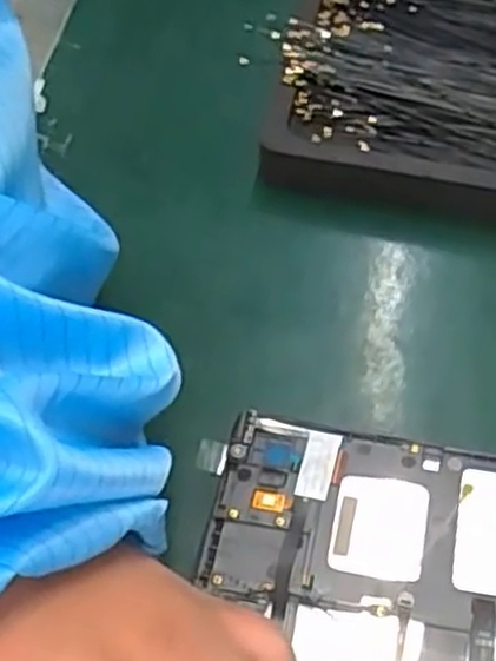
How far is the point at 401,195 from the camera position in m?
0.355

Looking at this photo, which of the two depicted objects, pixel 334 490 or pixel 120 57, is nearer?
pixel 334 490

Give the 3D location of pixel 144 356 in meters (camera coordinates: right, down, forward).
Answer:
(-0.028, 0.008, 0.239)

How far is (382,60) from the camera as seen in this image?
15.40 inches

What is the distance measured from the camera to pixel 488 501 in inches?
10.19

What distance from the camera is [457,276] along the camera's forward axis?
0.345 metres

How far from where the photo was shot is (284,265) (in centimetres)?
35.1

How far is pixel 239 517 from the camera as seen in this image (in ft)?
0.850

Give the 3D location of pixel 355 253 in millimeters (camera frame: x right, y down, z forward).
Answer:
(45, -31, 352)

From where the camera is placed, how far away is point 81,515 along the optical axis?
20.2 centimetres

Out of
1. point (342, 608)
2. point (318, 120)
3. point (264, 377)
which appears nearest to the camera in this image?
point (342, 608)

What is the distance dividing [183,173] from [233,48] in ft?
0.229

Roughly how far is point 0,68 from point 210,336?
0.373ft

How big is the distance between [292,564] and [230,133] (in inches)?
7.65

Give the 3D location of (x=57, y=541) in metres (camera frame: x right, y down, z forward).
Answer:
(-0.042, 0.048, 0.192)

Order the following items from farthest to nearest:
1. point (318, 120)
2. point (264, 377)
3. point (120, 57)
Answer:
point (120, 57)
point (318, 120)
point (264, 377)

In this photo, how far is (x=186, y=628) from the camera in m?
0.206

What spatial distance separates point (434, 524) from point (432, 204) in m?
0.151

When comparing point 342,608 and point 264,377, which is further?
point 264,377

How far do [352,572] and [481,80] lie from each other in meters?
0.244

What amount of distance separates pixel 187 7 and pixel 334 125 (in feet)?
0.358

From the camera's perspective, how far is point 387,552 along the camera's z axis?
0.824 ft
